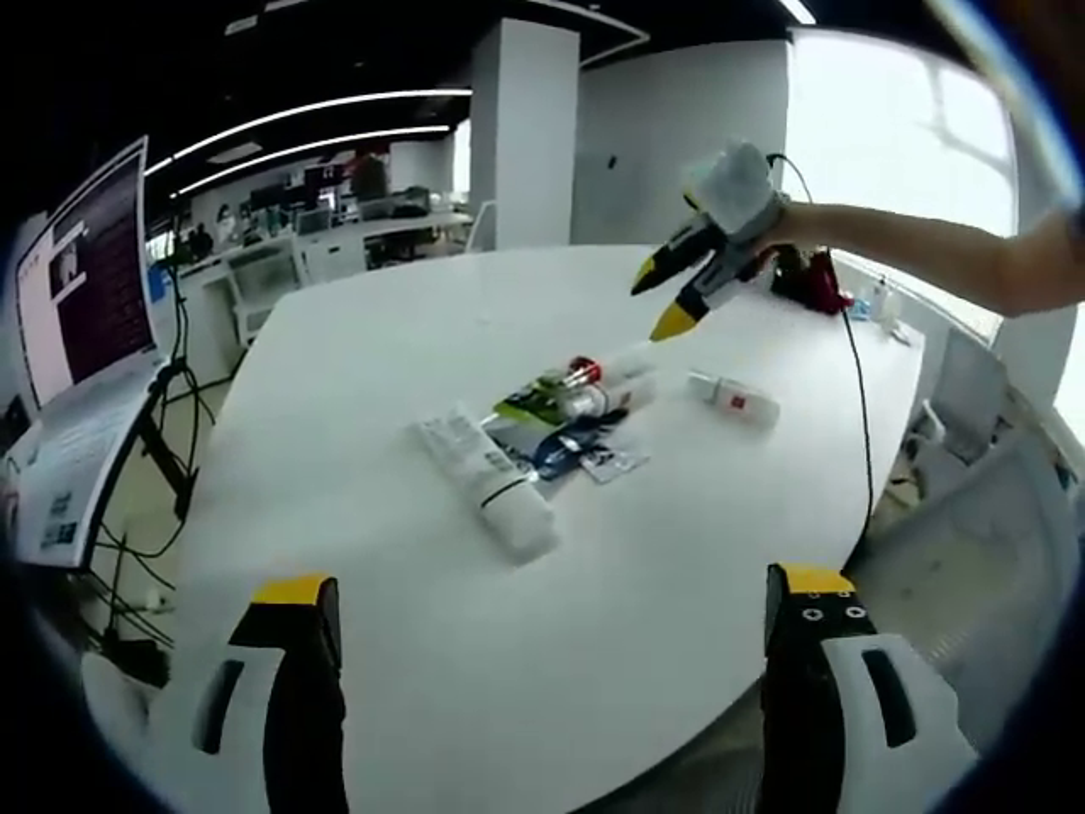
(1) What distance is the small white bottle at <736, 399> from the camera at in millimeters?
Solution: Maybe 379 mm.
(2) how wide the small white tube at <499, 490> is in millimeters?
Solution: Around 42 mm, I'd say.
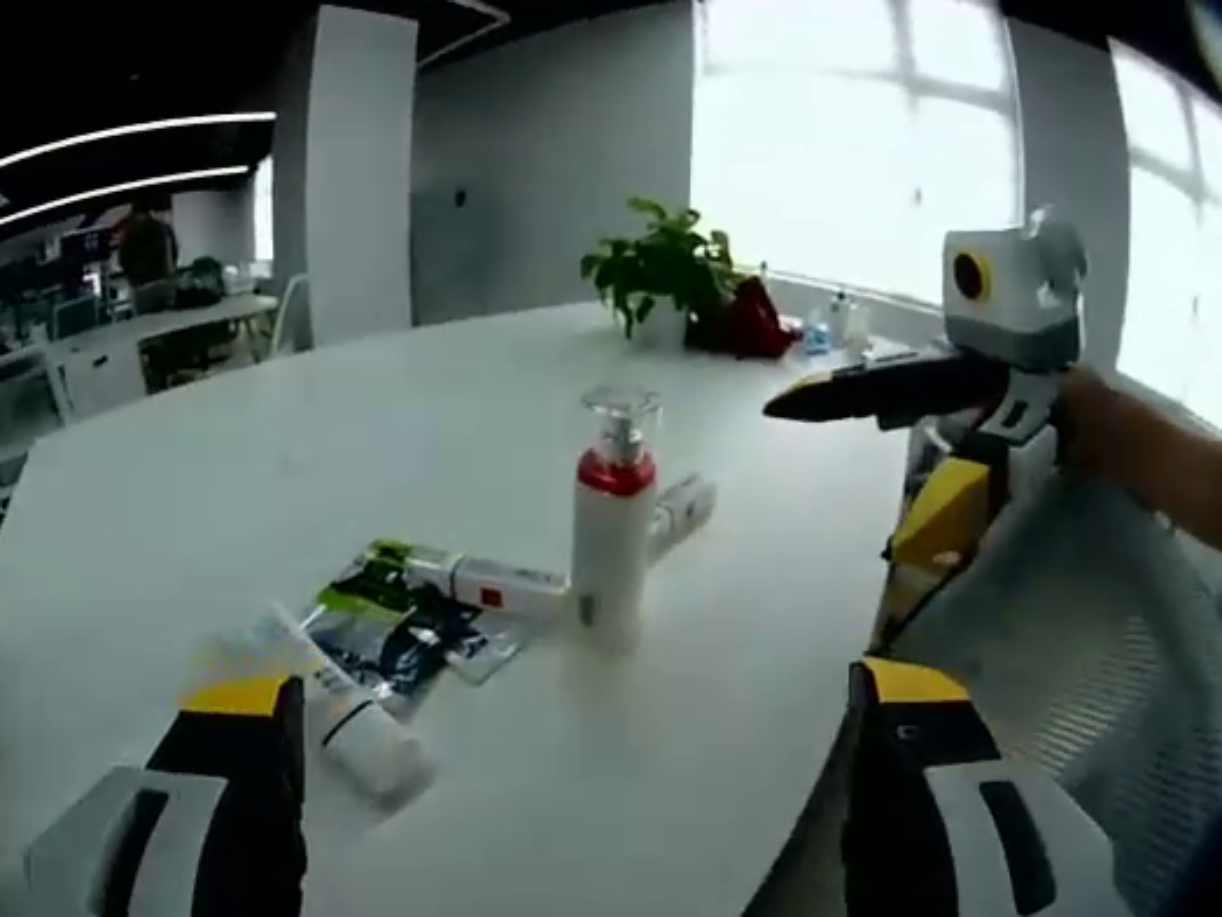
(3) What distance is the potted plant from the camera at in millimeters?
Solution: Maybe 1033 mm.
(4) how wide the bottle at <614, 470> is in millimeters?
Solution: Around 44 mm, I'd say.
